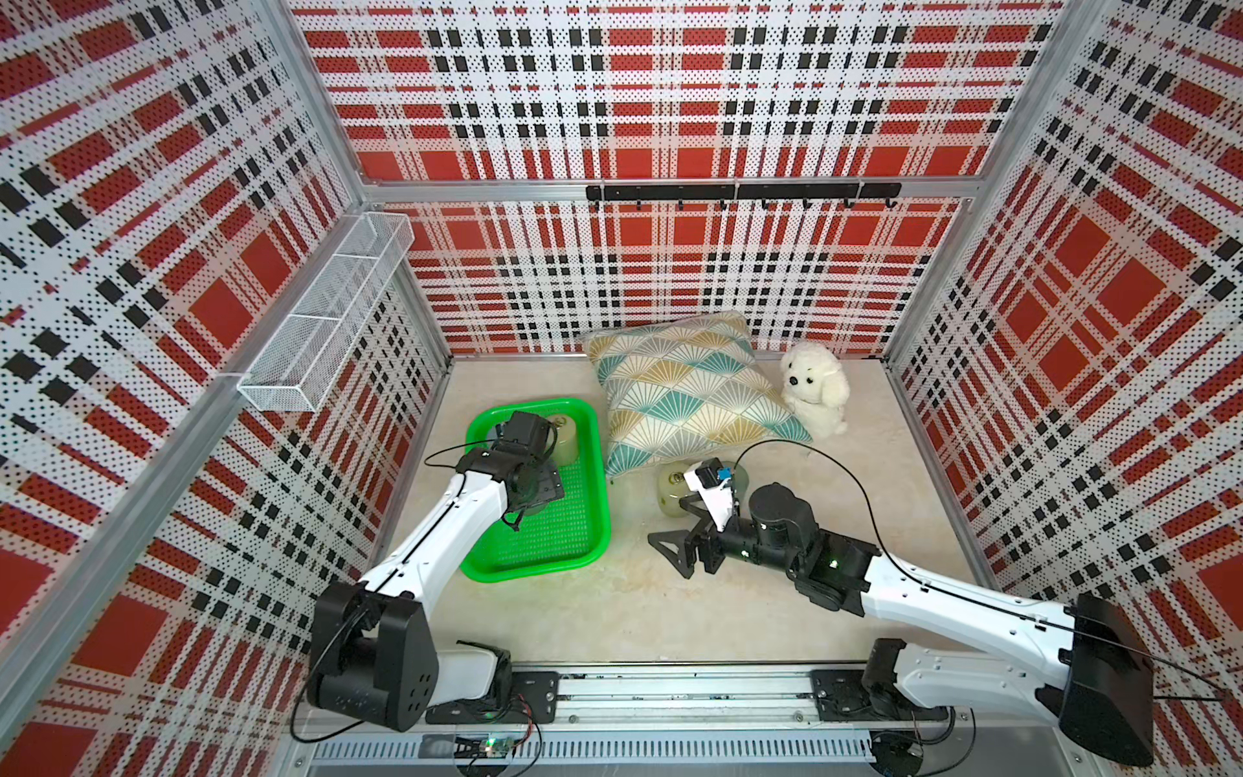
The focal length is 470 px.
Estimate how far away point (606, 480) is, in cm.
91.5
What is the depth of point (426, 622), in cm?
42.9
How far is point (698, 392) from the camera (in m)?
0.95
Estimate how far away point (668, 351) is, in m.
1.01
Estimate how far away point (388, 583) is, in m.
0.44
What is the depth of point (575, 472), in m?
1.02
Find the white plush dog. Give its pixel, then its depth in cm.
(815, 383), 93.7 cm
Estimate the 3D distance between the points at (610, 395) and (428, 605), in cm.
59.6
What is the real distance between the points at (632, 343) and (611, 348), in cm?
5.5
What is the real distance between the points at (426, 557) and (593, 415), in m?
0.56
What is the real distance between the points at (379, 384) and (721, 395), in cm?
71.9
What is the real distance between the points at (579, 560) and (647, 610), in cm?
16.2
